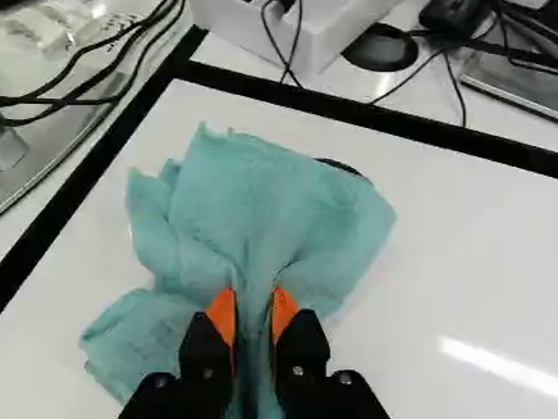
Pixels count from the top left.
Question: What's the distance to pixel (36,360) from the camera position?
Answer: Depth: 17.1cm.

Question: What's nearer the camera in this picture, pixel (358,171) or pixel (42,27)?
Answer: Going with pixel (358,171).

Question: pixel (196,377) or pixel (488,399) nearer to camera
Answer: Should be pixel (196,377).

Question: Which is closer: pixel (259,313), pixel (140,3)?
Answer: Pixel (259,313) is closest.

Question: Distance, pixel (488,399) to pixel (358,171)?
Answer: It comes to 18.8cm.

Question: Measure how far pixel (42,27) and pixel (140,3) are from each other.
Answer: roughly 14.3cm

